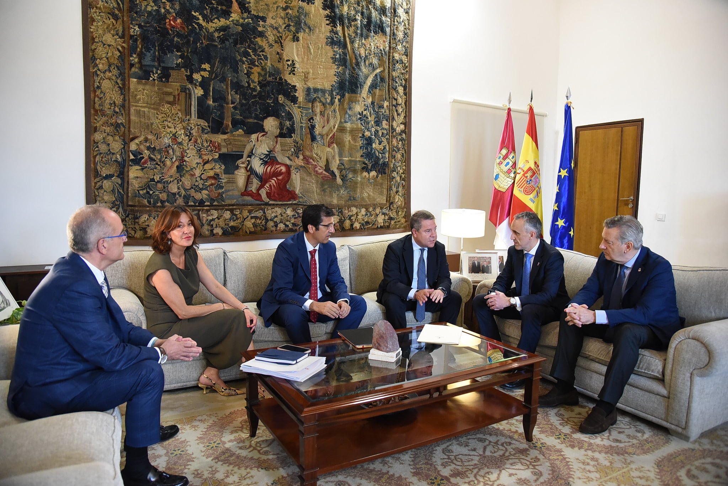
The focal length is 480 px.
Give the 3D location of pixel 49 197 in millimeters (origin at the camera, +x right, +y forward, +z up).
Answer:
(-2182, 3367, 316)

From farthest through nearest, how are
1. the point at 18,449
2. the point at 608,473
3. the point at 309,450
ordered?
the point at 608,473 → the point at 309,450 → the point at 18,449

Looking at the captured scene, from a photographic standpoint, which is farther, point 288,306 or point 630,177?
point 630,177

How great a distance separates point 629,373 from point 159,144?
11.2ft

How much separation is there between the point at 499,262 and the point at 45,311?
11.7 ft

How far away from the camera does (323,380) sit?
213cm

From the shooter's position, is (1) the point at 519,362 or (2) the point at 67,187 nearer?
(1) the point at 519,362

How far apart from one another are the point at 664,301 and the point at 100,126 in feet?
12.4

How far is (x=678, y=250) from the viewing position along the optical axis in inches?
210

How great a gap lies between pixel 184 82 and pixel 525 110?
3975mm

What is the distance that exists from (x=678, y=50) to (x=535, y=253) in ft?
11.8

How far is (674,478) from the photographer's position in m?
2.13

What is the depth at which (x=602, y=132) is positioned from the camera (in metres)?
6.01

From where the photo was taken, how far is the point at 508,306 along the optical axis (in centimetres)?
334

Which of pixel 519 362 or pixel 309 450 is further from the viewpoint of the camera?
pixel 519 362

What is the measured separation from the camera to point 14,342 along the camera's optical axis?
2.09m

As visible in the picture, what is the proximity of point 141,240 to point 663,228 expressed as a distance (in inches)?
211

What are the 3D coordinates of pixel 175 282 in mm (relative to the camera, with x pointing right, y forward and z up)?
(-1110, 2854, -230)

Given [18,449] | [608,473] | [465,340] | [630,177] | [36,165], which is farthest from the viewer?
[630,177]

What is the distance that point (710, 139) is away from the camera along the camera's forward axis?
5.05m

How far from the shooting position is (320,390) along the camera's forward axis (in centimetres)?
202

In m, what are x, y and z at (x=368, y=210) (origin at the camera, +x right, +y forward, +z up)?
(0.04, 4.59, 0.31)

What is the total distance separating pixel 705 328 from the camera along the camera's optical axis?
7.87 ft
